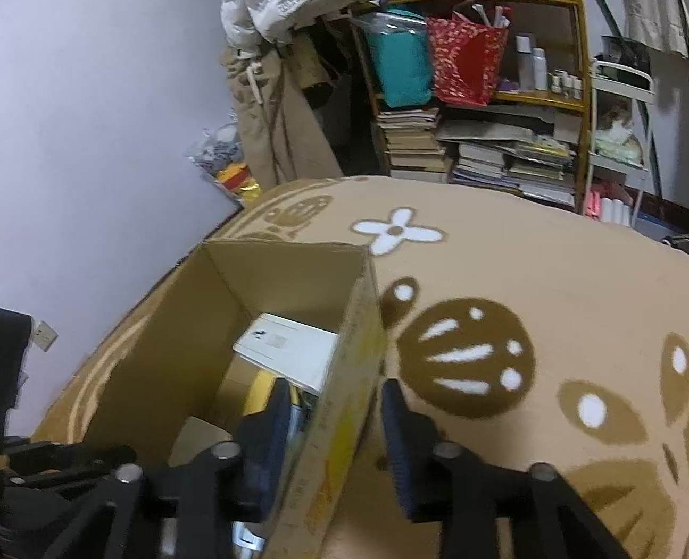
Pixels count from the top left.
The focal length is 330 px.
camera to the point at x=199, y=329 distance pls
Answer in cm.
approximately 25.3 centimeters
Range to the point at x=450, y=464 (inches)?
approximately 2.6 inches
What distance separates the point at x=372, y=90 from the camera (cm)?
approximately 94.9 centimeters
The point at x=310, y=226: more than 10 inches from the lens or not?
yes
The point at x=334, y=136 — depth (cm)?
approximately 116.5 centimeters
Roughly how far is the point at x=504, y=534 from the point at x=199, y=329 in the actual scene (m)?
approximately 0.282 meters
